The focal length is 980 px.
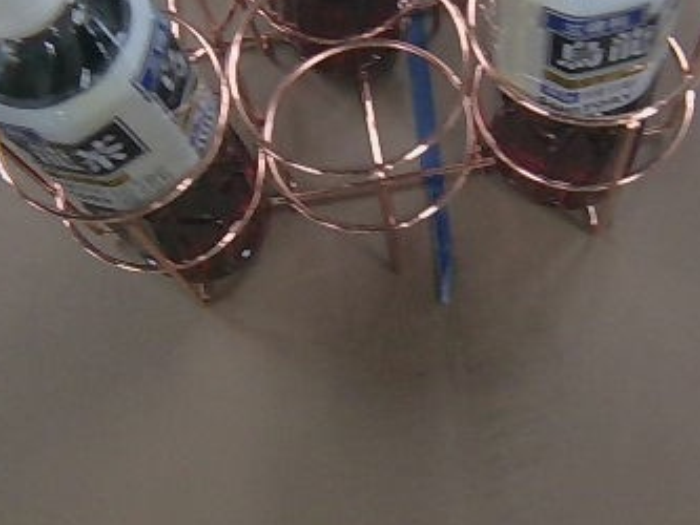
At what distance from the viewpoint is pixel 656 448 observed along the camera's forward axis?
0.40 metres

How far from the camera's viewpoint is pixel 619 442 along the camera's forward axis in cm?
39.9

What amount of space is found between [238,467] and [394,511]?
0.224 feet

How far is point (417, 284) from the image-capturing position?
0.43 meters

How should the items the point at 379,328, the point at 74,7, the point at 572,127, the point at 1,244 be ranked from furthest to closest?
the point at 1,244
the point at 379,328
the point at 572,127
the point at 74,7

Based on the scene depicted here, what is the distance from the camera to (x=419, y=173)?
44.0cm

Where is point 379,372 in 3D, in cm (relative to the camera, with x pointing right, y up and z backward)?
(1.3, -4.7, -42.1)

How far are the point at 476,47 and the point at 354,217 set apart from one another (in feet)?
0.43

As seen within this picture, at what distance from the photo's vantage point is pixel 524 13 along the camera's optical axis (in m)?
0.28

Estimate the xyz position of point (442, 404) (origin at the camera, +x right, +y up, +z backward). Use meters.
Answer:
(0.039, -0.060, -0.413)

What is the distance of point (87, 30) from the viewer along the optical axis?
0.27m

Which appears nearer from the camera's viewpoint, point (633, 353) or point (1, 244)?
point (633, 353)

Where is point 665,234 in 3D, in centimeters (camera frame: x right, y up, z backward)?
(13.8, 1.2, -42.3)

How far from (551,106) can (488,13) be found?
1.72 inches

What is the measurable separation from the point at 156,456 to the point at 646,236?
0.761 feet

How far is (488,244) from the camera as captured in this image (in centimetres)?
43.2

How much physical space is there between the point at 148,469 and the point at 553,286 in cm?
19.0

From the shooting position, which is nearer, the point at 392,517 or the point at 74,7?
the point at 74,7

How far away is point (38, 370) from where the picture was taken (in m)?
0.44

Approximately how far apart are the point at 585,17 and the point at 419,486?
8.34 inches

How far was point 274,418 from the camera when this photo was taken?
42.1cm

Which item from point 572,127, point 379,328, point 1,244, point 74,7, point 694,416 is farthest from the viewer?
point 1,244
